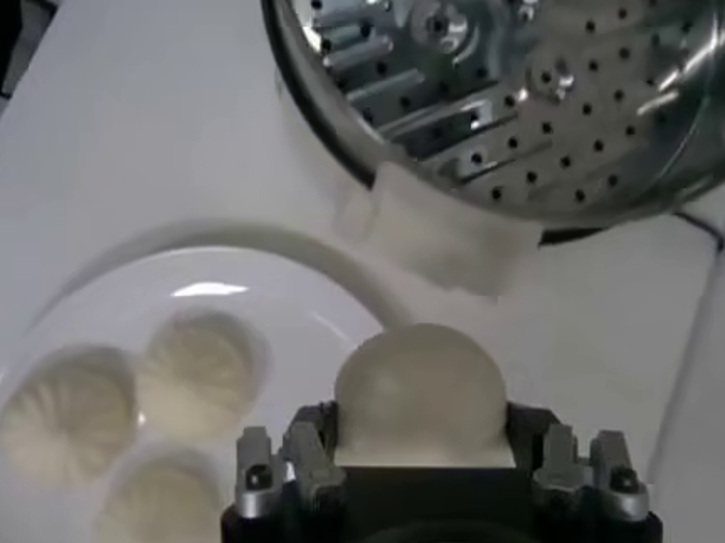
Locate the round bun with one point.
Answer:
(419, 394)

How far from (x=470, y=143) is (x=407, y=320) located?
0.583 feet

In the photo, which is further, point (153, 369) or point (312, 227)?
point (312, 227)

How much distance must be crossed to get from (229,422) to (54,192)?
0.22 m

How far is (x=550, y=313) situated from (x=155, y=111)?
14.33 inches

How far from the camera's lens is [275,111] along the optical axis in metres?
0.45

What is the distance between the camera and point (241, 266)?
0.41m

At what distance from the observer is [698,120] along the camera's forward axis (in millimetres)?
337

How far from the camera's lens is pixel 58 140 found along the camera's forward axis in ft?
1.41

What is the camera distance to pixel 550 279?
0.47 m

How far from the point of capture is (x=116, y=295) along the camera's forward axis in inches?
15.84

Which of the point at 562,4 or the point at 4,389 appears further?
the point at 4,389

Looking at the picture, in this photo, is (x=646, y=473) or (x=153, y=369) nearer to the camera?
(x=153, y=369)

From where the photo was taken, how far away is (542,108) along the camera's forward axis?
327mm

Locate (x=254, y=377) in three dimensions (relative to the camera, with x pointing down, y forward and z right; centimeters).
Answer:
(8.2, 42.7, -8.2)

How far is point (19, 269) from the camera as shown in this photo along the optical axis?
0.42 metres

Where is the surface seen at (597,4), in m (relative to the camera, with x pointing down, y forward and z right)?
(-0.165, 0.333, 0.146)

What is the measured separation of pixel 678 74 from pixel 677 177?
0.271 feet
